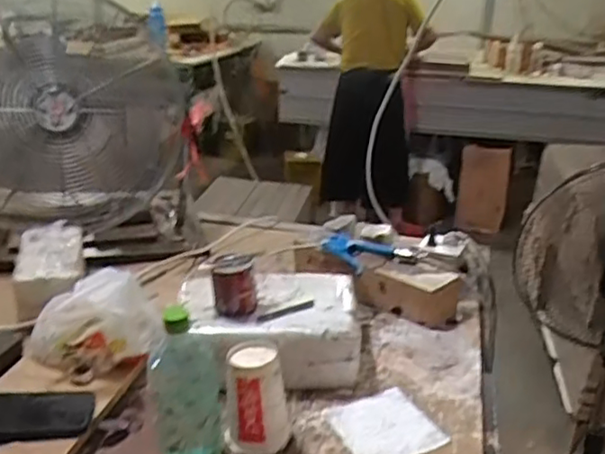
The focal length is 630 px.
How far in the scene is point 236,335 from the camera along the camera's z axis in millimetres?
876

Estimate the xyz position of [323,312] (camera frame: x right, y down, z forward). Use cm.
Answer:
(3.1, 12.5, 92.7)

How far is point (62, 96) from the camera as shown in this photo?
4.016 ft

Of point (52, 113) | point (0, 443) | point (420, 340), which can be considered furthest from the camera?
point (52, 113)

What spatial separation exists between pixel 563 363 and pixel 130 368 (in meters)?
1.677

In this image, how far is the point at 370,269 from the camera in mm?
1114

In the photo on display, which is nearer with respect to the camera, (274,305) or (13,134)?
(274,305)

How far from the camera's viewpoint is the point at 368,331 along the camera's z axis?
1.042 meters

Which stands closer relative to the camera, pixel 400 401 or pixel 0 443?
pixel 0 443

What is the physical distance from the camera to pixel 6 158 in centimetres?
129.8

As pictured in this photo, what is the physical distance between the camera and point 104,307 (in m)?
0.886

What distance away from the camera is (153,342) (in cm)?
96.9

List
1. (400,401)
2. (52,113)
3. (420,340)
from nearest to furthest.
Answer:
(400,401)
(420,340)
(52,113)

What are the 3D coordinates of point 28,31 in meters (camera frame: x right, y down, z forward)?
(-0.594, -0.422, 1.371)

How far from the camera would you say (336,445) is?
2.613 ft

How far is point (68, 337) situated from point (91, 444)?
0.168m

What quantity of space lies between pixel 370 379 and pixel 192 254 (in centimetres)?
53.5

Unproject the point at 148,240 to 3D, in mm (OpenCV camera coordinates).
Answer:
(-328, 30, 1342)

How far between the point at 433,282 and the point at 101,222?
2.393 feet

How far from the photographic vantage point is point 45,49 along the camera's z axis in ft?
4.511

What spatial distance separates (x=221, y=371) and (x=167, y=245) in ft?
1.732

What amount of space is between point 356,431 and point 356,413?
0.042 meters

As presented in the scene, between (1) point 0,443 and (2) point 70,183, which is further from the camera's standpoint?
(2) point 70,183
